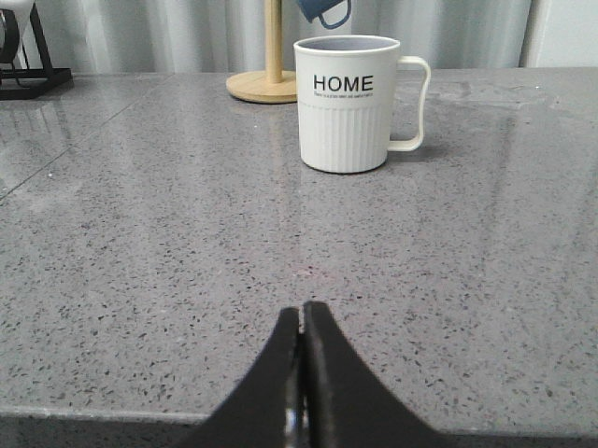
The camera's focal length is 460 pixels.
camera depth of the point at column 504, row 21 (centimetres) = 71.9
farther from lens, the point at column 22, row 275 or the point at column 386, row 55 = point at column 386, row 55
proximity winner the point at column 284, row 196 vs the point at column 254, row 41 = point at column 284, row 196
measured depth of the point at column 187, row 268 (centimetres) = 27.0
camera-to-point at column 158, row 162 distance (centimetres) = 41.3
